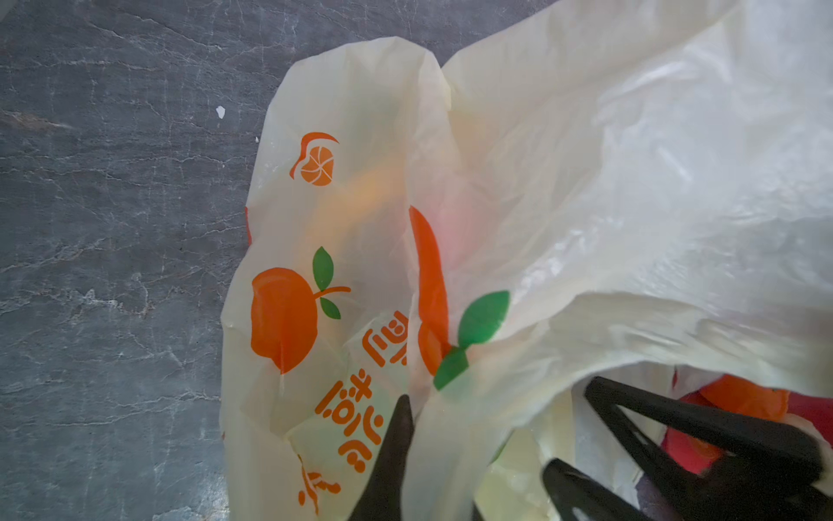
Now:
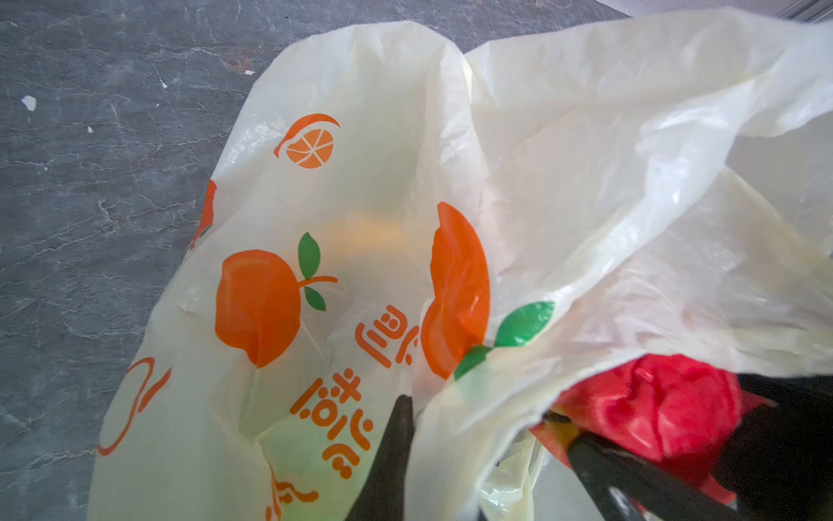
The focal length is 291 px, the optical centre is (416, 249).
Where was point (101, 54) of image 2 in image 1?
[272, 78]
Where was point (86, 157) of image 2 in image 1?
[251, 161]
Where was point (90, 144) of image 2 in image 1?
[254, 151]
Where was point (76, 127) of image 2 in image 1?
[247, 136]
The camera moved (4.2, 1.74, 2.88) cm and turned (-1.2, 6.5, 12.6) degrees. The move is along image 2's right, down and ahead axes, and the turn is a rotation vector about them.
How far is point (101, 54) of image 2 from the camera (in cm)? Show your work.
In image 1: (272, 78)
Lens distortion: small, but non-square pixels can throw off triangulation
Depth ≈ 20.3 cm
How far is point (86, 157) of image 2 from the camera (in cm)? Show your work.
In image 1: (251, 161)
Lens distortion: small
Without the rotation = (251, 161) rotated by (1.2, -6.5, -12.6) degrees = (185, 192)
Shift in x = 185 - 86 = 99 px
Pixels from centre = 185 - 416 = -231 px
Depth = (focal length · move right - pixels from centre · move ahead) / shift = (291 · 4.2 - (-231) · 2.88) / 99 = (1222.2 - (-665.28)) / 99 = 1887.48 / 99 = 19.1 cm
